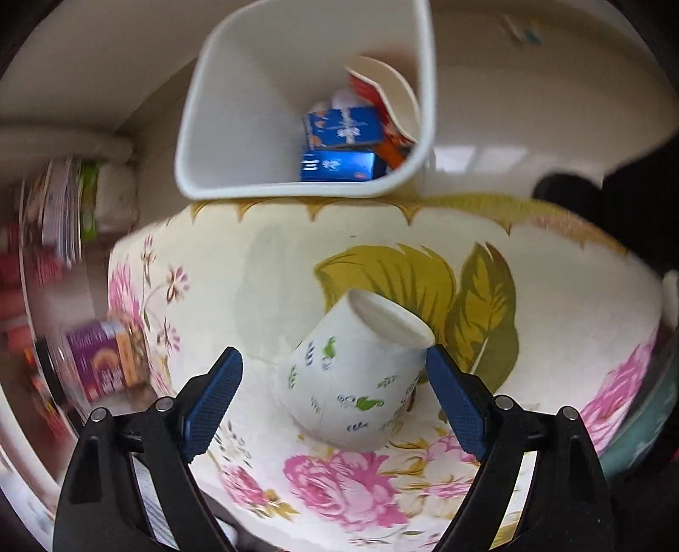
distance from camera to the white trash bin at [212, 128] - 21.8 cm
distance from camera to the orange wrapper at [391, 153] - 31.7 cm
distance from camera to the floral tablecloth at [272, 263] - 18.2 cm
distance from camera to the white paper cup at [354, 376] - 11.6 cm
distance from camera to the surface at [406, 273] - 15.0 cm
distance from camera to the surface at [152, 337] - 26.5 cm
